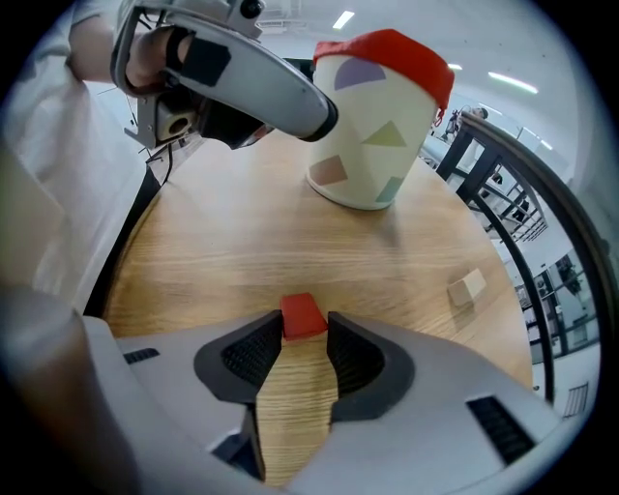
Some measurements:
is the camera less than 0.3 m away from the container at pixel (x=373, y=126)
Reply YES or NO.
YES
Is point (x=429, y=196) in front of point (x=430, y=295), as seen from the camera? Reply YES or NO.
NO
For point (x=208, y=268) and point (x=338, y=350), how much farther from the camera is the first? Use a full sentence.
Relative to the camera, point (x=208, y=268) is deeper than point (x=338, y=350) by 0.059 m.
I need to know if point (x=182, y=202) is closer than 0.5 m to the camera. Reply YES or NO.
YES
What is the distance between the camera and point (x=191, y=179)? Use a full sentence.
From where the picture was taken, point (x=191, y=179) is about 0.246 m away.
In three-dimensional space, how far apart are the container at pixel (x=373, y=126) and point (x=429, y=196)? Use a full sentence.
Measured point to point, the container at pixel (x=373, y=126) and point (x=429, y=196) are 0.273 m apart.
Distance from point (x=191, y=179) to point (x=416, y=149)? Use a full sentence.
The direct distance between point (x=416, y=149) and point (x=191, y=179) works out to 0.395 m.
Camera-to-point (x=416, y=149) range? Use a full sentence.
The camera is separated from point (x=416, y=149) by 0.145 m.
